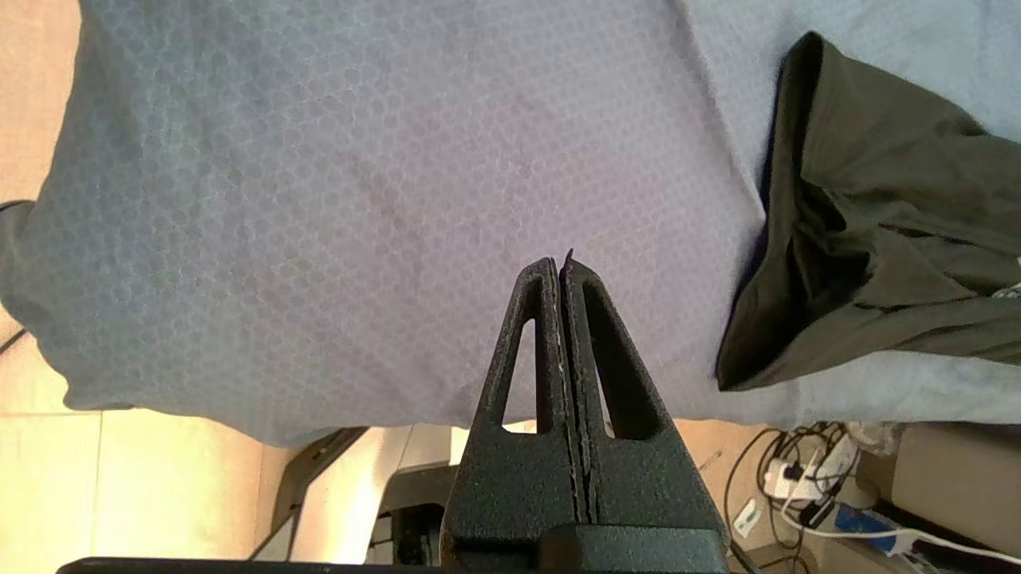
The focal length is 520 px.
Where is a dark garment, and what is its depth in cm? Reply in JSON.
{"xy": [888, 265], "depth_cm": 35.8}
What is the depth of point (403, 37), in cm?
22.6
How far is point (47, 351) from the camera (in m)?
0.246
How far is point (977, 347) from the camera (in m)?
0.418
